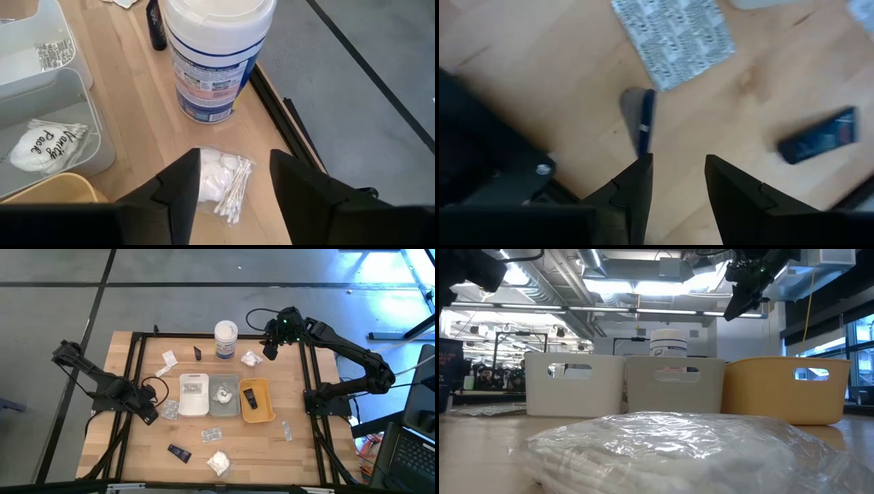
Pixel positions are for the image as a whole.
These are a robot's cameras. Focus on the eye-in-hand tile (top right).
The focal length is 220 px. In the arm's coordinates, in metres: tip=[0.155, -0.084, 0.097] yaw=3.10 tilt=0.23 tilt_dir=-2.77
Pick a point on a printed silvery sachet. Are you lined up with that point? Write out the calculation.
Printed silvery sachet: at (673, 37)
Spot straight below the gripper: (644, 116)
Gap right in the picture ≈ 0.026 m
Gap up in the picture ≈ 0.072 m
Picture right, in the arm's axes = (cos(yaw), sin(yaw)) = (cos(3.10), sin(3.10)) = (-0.999, 0.042)
Picture up, in the arm's axes = (-sin(yaw), cos(yaw)) = (-0.042, -0.999)
Move = gap right * picture right + gap up * picture up = 0.026 * (-0.999, 0.042) + 0.072 * (-0.042, -0.999) = (-0.029, -0.071) m
New position = tip + move = (0.155, -0.084) + (-0.029, -0.071) = (0.126, -0.155) m
Length of the move = sqrt((-0.029)^2 + (-0.071)^2) = 0.077 m
Lined up (within 0.02 m)? 0.077 >= 0.02, so no
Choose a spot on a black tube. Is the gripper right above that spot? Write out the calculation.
Black tube: at (820, 136)
Spot straight below the gripper: (644, 116)
Gap right in the picture ≈ 0.184 m
Gap up in the picture ≈ -0.025 m
Picture right, in the arm's axes = (cos(yaw), sin(yaw)) = (cos(3.10), sin(3.10)) = (-0.999, 0.042)
Picture up, in the arm's axes = (-sin(yaw), cos(yaw)) = (-0.042, -0.999)
Move = gap right * picture right + gap up * picture up = 0.184 * (-0.999, 0.042) + (-0.025) * (-0.042, -0.999) = (-0.183, 0.033) m
New position = tip + move = (0.155, -0.084) + (-0.183, 0.033) = (-0.028, -0.051) m
Length of the move = sqrt((-0.183)^2 + 0.033^2) = 0.186 m
Lined up (within 0.02 m)? 0.186 >= 0.02, so no
